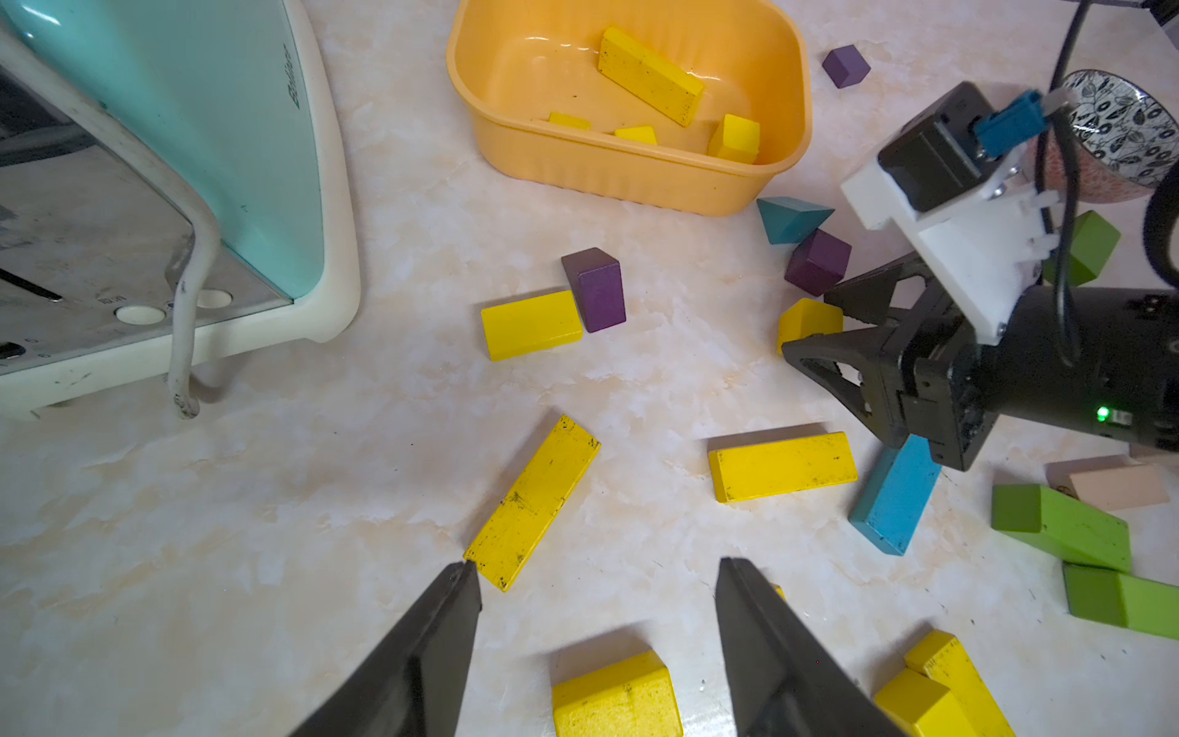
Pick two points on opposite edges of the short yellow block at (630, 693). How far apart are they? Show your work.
Actual size ≈ 6.0 cm
Endpoints: (552, 693), (674, 693)
Size in the image = 674 - 552 = 122 px
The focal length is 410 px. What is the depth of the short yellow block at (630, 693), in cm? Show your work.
Distance from the camera = focal length · actual size / size in the image = 410 · 6.0 / 122 = 20.2 cm
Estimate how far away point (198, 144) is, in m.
0.144
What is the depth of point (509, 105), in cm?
32.5
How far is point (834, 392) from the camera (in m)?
0.250
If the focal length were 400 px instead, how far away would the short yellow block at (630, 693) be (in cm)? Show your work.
Distance from the camera = focal length · actual size / size in the image = 400 · 6.0 / 122 = 19.7 cm
